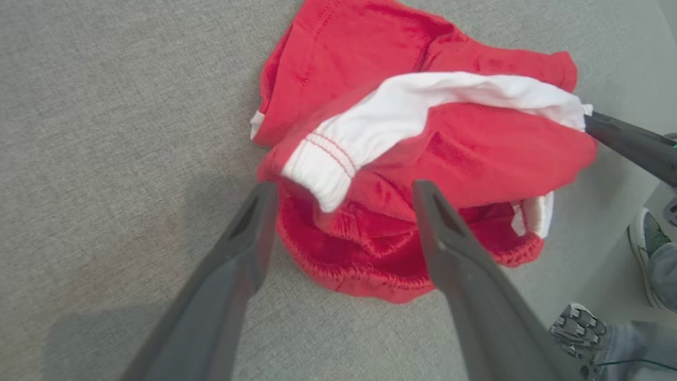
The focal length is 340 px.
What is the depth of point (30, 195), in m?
0.140
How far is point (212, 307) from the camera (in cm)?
6.5
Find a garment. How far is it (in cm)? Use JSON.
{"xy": [401, 104], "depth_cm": 13.7}
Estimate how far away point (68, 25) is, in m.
0.158
